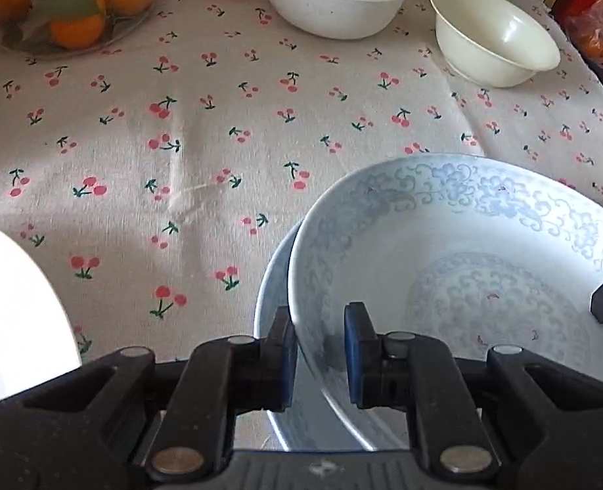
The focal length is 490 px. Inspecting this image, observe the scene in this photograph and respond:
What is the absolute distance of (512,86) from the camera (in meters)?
0.36

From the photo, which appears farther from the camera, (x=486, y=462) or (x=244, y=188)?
(x=244, y=188)

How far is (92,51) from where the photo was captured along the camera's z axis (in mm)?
281

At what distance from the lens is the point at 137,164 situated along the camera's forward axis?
0.796 ft

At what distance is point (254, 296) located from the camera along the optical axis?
0.22 m

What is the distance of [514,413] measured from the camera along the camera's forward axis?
3.02 inches

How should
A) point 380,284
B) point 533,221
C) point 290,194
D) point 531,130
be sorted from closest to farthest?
point 380,284
point 533,221
point 290,194
point 531,130

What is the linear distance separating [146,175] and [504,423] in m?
0.21

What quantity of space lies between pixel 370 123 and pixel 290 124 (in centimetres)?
5.3

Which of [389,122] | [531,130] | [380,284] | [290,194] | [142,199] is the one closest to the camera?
[380,284]

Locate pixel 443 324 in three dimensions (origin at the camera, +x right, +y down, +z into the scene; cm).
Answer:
(5.6, 3.2, 18.6)

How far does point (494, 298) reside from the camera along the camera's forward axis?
0.642 ft

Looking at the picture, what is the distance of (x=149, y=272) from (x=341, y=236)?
89 millimetres

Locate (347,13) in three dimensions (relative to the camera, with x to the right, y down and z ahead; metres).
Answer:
(0.030, -0.154, 0.300)

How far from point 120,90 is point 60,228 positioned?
98 millimetres

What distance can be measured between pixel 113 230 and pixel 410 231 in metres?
0.14

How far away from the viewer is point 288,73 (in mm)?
311

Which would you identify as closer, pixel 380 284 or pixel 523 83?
pixel 380 284

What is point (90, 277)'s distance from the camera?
0.21m

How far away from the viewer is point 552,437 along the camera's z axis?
0.06 meters

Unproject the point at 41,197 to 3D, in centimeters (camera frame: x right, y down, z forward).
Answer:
(-13.1, -2.2, 22.1)

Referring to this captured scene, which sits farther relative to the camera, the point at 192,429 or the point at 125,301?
the point at 125,301

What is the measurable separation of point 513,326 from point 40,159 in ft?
0.81
